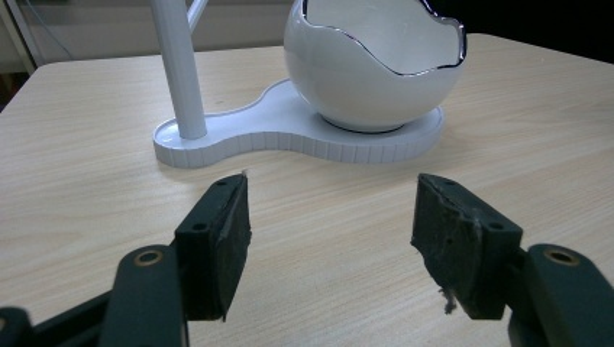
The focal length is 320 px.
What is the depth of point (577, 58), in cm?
52.5
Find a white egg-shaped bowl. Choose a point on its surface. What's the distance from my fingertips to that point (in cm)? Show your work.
Where the fingertips would meet: at (333, 194), depth ~ 11.4 cm
White egg-shaped bowl: at (384, 78), depth ~ 19.3 cm
Ahead = object depth - fingertip depth = 19.3 - 11.4 = 7.9 cm
Right of the fingertips ~ 3.8 cm
Down from the fingertips ~ -6.6 cm
Straight-line distance = sqrt(ahead**2 + right**2 + down**2) = sqrt(7.9**2 + 3.8**2 + (-6.6)**2) = 11.0 cm
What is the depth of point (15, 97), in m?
0.308
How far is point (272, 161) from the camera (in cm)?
23.3
